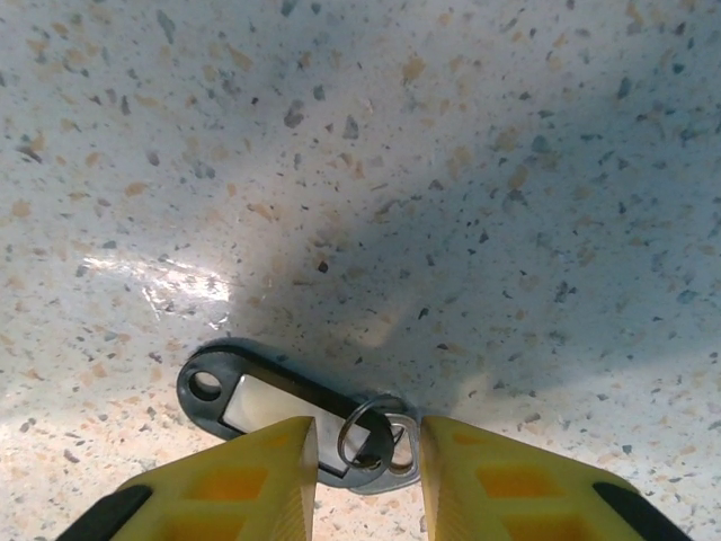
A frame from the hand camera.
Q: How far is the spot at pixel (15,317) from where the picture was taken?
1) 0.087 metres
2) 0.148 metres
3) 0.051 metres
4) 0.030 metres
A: 1)
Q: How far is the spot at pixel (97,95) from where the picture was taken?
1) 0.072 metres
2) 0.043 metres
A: 1)
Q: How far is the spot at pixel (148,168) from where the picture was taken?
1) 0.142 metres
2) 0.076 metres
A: 2)
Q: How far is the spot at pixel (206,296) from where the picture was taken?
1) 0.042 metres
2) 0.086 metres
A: 2)
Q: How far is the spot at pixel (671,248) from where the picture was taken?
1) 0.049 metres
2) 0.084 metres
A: 2)
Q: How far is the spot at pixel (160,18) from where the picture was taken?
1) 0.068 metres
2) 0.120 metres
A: 1)
